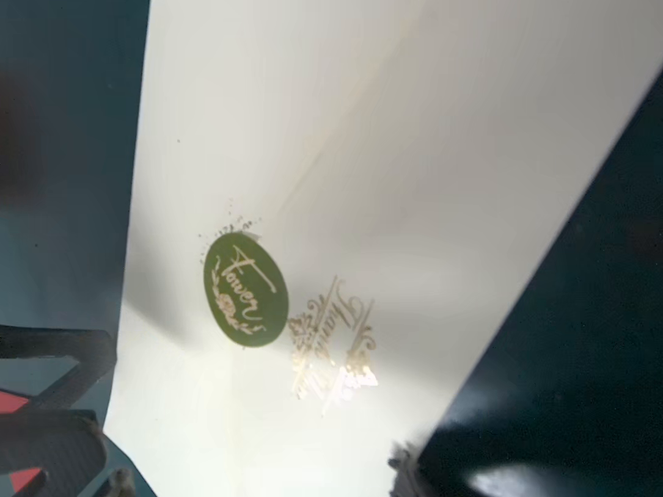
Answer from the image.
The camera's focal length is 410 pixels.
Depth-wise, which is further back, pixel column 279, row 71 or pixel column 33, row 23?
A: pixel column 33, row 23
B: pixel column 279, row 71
A
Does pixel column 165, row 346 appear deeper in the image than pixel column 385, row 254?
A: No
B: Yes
B
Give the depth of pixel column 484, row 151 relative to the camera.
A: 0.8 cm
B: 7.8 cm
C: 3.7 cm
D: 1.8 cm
B
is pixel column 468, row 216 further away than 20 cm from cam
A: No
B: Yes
A
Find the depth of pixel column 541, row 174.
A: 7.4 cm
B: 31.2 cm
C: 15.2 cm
A
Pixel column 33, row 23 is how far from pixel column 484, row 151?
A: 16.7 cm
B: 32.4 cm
A
